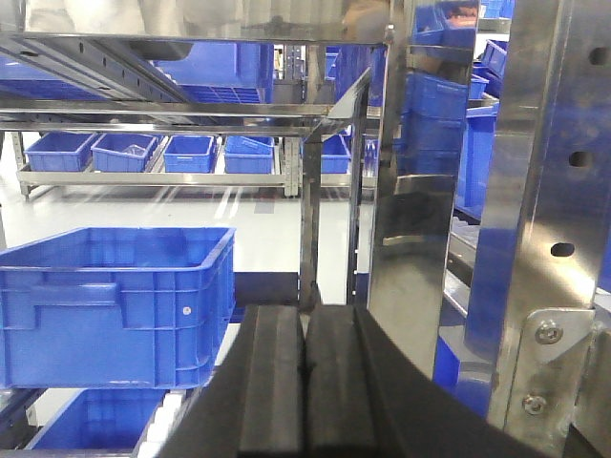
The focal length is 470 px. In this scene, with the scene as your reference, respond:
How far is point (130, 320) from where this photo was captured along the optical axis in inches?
24.06

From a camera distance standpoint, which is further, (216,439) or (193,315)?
(193,315)

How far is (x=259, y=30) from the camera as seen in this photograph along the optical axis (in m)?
0.223

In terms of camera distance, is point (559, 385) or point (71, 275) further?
point (71, 275)

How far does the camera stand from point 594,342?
0.947 ft

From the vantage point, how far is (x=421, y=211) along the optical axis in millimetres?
279

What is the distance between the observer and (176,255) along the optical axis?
0.974 m

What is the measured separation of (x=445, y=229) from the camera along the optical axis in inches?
11.55

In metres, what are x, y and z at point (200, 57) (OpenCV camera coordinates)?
(-0.136, -0.202, 0.624)

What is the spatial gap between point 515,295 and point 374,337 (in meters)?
0.219

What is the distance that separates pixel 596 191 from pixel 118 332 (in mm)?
556

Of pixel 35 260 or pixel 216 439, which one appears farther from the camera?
pixel 35 260

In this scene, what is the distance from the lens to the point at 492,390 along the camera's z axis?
28.7cm

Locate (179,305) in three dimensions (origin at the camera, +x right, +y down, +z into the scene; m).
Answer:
(-0.163, 0.123, 0.616)

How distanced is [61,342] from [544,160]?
1.951 feet

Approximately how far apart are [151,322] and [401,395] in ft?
1.928

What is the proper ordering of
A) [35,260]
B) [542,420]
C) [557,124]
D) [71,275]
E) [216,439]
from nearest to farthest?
[216,439] < [557,124] < [542,420] < [71,275] < [35,260]

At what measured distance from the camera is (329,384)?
0.285 feet

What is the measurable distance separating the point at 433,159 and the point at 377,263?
0.069 m

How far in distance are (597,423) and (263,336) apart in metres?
0.269

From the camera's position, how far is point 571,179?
25.9 cm

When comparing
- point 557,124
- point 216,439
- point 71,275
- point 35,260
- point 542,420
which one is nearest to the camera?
point 216,439

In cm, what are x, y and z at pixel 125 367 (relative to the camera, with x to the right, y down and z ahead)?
(-23.3, 20.4, 61.8)
